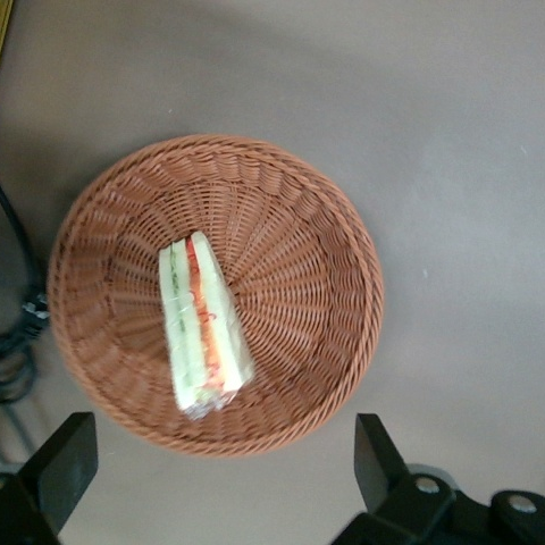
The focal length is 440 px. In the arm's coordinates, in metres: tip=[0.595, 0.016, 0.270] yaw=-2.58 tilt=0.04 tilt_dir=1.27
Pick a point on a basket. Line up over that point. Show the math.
Basket: pixel (287, 235)
Spot straight below the gripper: (255, 282)
Gap right in the image ≈ 0.031 m
Gap up in the image ≈ 0.043 m
Image right, in the arm's axes = (cos(yaw), sin(yaw)) = (cos(-2.58), sin(-2.58)) = (-0.846, -0.533)
Image up, in the arm's axes = (-sin(yaw), cos(yaw)) = (0.533, -0.846)
Move = gap right × image right + gap up × image up = 0.031 × (-0.846, -0.533) + 0.043 × (0.533, -0.846) = (-0.003, -0.053) m
Goal = tip + move = (0.595, 0.016) + (-0.003, -0.053) = (0.592, -0.037) m
Length of the move = √((-0.003)² + (-0.053)²) = 0.053 m
Already lined up (within 0.02 m)? 0.053 ≥ 0.02, so no
